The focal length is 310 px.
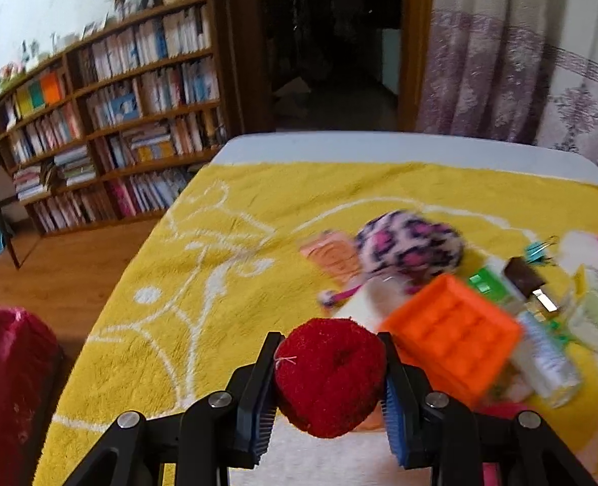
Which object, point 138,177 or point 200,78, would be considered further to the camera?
point 138,177

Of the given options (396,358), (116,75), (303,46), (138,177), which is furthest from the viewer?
(303,46)

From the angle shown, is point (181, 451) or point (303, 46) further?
point (303, 46)

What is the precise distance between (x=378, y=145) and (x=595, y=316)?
400 millimetres

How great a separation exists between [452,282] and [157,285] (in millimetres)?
227

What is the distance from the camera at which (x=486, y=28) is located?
472mm

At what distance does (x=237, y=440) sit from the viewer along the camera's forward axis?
0.221 ft

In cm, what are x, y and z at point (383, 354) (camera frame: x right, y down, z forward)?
(2.6, 3.5, 9.1)

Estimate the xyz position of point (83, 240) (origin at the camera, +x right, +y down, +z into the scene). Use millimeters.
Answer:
(-1309, -37, 1555)

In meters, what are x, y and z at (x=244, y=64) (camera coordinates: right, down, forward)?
(-0.283, -0.876, 1.332)

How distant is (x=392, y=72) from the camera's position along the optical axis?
3.140 metres

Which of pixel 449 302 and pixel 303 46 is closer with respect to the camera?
pixel 449 302

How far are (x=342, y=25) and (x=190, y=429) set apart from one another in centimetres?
417.7

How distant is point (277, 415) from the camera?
15.4cm

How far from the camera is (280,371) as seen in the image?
0.290 ft

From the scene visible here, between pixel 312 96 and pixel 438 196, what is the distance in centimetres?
323.3

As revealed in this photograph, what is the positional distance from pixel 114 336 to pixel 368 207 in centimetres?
26.7

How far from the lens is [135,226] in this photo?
158.0cm

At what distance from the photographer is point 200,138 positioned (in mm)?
1415

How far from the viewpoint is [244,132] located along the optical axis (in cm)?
156.4

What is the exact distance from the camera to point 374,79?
351.1cm

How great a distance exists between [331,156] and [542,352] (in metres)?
0.376

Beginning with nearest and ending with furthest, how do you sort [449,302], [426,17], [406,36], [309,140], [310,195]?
[449,302] < [310,195] < [309,140] < [426,17] < [406,36]
